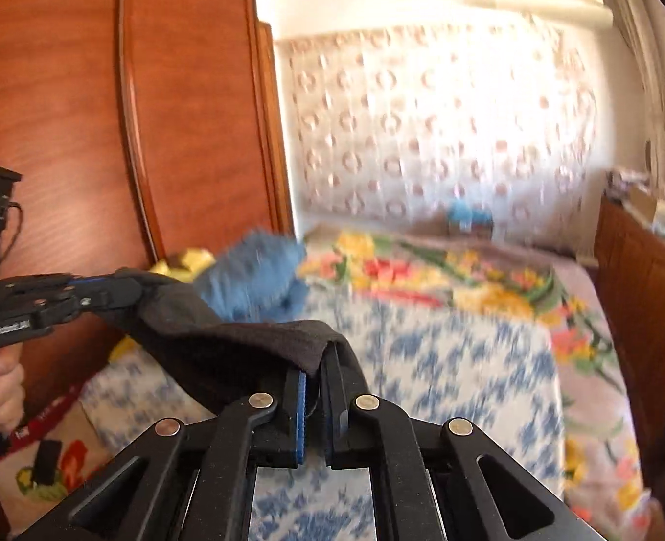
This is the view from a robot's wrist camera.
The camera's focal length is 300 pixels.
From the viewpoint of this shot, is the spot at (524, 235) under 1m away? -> no
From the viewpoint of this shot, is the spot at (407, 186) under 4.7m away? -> yes
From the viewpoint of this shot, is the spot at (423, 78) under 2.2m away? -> yes
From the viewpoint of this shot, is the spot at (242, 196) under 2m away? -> yes
